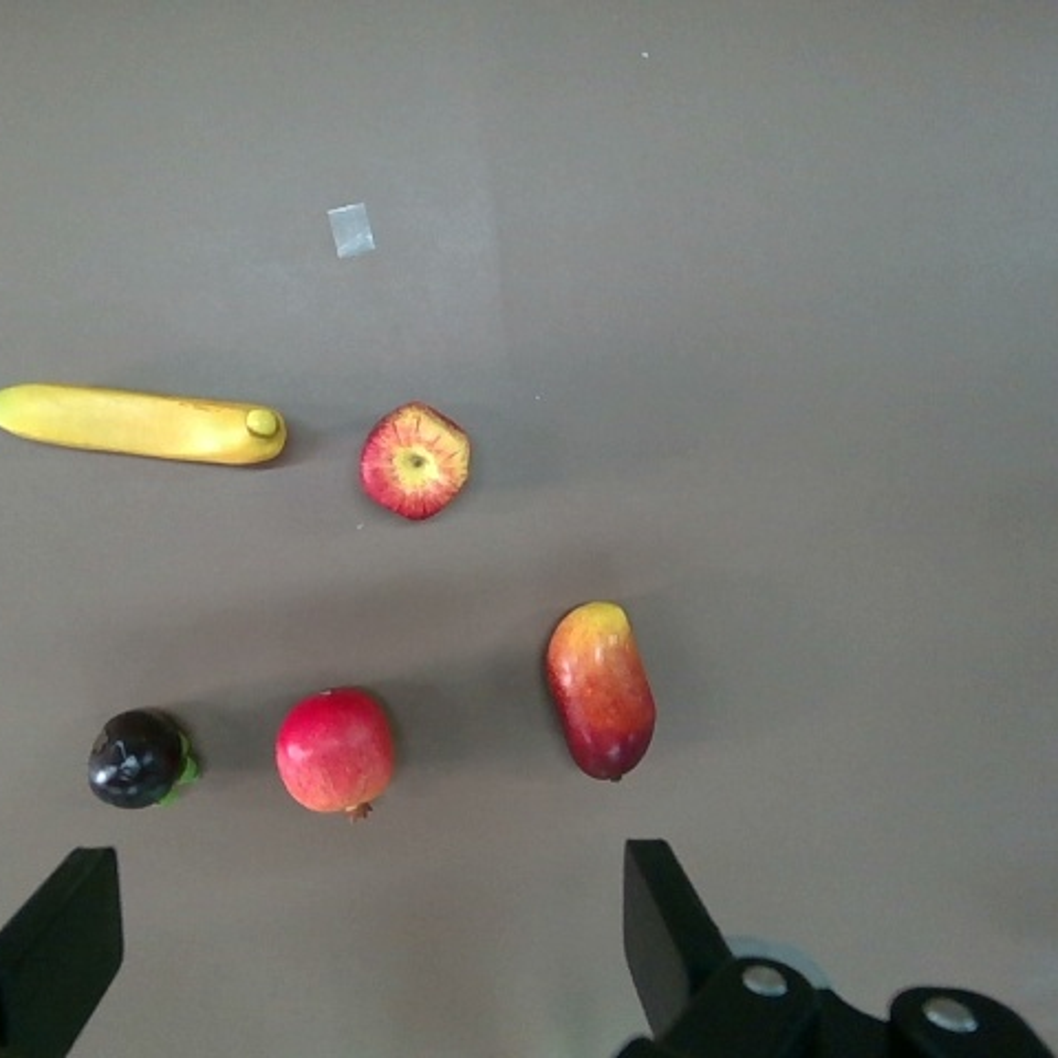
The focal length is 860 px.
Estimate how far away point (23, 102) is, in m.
0.52
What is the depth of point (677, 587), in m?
0.60
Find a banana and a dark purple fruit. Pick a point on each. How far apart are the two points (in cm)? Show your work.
Banana: pixel (76, 417), depth ≈ 51.2 cm
Dark purple fruit: pixel (139, 761), depth ≈ 54.4 cm
Offset in the image plane ≈ 21.7 cm
Depth offset = 54.4 − 51.2 = 3.2 cm
Distance = √(offset in the image plane² + depth offset²) = √(21.7² + 3.2²) = 21.9 cm
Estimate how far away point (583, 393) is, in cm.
56.9
